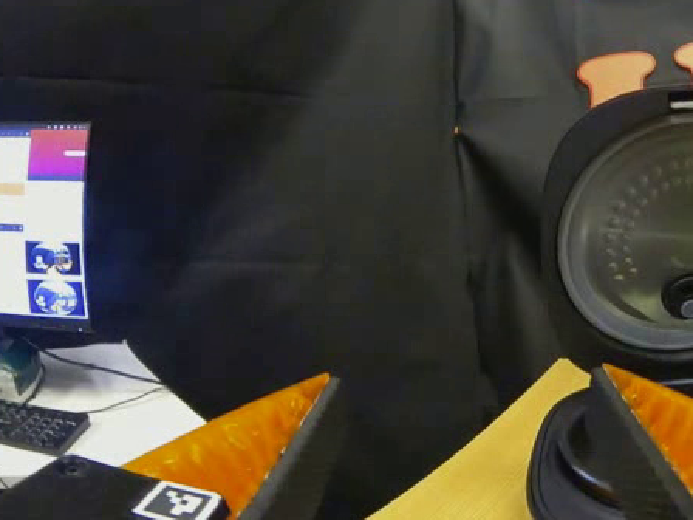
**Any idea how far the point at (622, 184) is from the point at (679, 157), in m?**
I get 0.046 m.

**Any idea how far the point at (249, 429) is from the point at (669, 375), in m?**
I get 0.326 m.

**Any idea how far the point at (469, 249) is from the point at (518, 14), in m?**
I get 0.593 m.

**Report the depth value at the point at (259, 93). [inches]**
Estimated at 31.2 in.

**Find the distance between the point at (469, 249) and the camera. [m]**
That's 1.031 m.

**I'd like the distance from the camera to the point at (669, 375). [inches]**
12.1 in from the camera.

